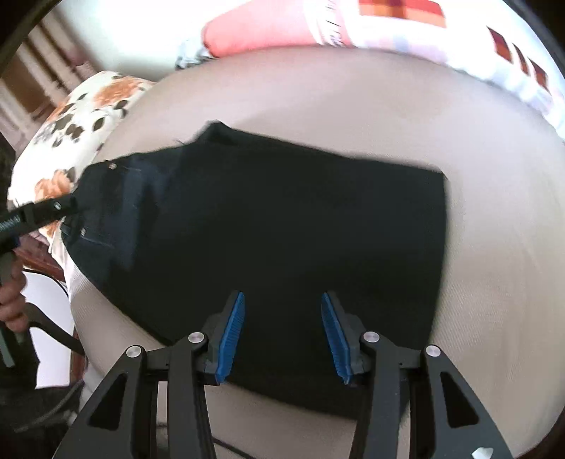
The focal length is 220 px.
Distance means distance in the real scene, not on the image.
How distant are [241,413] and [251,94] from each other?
396mm

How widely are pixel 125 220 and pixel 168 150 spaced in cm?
10.7

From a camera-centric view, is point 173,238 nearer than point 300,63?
Yes

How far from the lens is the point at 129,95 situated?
0.442m

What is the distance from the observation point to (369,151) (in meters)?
0.192

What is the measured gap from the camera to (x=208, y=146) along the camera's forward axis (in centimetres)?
22.4

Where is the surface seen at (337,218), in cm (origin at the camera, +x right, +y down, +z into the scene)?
(4.4, -1.7, 16.6)

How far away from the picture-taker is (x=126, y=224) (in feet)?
0.701

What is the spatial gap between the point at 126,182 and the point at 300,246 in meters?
0.250

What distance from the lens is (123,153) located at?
1.092 ft

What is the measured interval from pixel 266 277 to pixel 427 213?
14.4 centimetres

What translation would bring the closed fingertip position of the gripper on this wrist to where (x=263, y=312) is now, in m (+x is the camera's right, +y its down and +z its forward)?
(-0.015, 0.017, 0.024)

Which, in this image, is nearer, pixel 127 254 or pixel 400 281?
pixel 400 281

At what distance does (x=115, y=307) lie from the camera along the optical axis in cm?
19.9

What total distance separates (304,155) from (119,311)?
0.894ft

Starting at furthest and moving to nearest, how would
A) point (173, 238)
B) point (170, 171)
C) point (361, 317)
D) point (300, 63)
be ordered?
point (300, 63) → point (170, 171) → point (173, 238) → point (361, 317)

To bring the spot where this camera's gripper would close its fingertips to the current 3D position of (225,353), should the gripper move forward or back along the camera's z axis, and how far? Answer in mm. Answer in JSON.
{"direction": "back", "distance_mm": 55}

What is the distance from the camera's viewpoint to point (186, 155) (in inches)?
8.98

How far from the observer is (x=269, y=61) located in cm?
32.5

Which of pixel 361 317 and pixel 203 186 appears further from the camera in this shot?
pixel 203 186

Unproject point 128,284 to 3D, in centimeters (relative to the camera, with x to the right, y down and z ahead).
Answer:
(-16.6, 4.9, 18.9)

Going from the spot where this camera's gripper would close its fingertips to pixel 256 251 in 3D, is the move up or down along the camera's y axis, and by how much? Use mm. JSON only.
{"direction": "up", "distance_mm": 27}

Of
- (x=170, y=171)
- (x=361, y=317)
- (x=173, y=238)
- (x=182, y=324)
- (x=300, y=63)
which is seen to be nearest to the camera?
(x=361, y=317)

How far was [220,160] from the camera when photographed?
0.213 meters

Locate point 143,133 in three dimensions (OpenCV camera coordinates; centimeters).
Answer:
(-27.8, -21.3, 33.3)

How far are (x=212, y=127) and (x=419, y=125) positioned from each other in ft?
0.814

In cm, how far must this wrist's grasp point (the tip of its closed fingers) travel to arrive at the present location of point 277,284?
3.0
